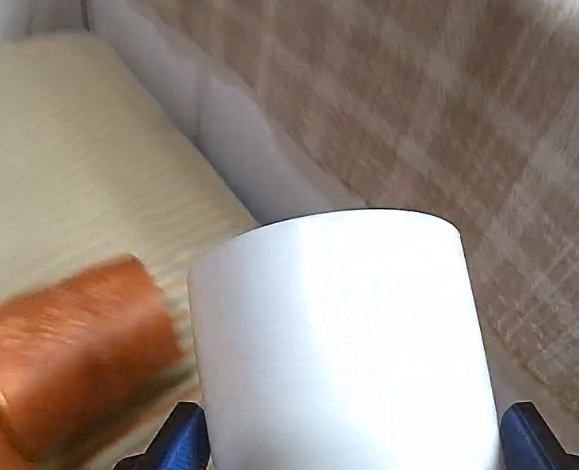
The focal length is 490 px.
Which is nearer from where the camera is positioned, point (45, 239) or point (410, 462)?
point (410, 462)

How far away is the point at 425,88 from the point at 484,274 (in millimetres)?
85

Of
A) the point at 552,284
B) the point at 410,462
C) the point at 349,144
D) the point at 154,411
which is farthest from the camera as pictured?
the point at 349,144

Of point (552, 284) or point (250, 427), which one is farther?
point (552, 284)

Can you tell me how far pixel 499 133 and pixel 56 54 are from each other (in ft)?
1.118

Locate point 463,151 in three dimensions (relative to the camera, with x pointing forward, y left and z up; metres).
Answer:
(0.178, -0.066, 0.033)

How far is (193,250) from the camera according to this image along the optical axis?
246mm

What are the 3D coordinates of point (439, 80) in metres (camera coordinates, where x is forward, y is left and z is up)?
(0.171, -0.055, 0.059)

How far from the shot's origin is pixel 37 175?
0.269 m

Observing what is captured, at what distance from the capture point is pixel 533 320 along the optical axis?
187 mm

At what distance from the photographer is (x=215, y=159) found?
0.307 meters

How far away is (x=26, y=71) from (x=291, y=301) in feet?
1.161

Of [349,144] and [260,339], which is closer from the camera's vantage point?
[260,339]

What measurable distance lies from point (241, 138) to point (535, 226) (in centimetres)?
18.7

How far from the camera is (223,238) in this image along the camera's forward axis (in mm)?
252

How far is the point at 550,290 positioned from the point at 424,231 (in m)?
0.110

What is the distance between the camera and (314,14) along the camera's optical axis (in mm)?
209

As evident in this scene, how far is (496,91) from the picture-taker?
153 millimetres

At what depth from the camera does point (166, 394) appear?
19.8 cm

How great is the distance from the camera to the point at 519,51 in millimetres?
138

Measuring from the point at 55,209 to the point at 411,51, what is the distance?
203 millimetres

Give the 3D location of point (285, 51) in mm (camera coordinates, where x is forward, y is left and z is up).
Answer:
(243, 4, 96)

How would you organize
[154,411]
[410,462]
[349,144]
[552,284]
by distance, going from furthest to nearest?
[349,144] → [154,411] → [552,284] → [410,462]
